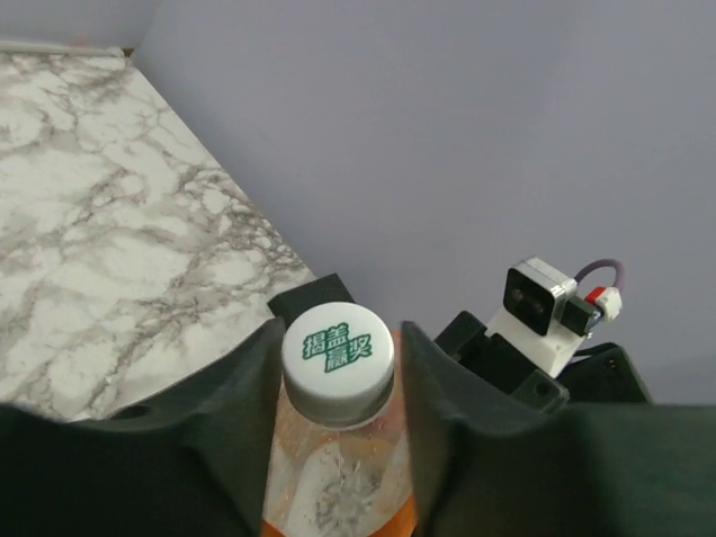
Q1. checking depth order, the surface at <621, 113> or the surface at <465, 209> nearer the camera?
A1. the surface at <621, 113>

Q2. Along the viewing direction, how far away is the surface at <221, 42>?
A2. ~68.9cm

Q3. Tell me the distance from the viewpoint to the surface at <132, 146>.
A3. ~60.4cm

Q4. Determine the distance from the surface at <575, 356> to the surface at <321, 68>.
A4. ~52.9cm

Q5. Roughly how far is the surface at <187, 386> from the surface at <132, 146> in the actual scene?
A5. ~61.3cm

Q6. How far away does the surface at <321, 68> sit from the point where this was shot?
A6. ~65.3cm

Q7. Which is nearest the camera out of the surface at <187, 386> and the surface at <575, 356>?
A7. the surface at <187, 386>

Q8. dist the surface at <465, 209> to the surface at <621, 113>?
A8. ~23.1cm

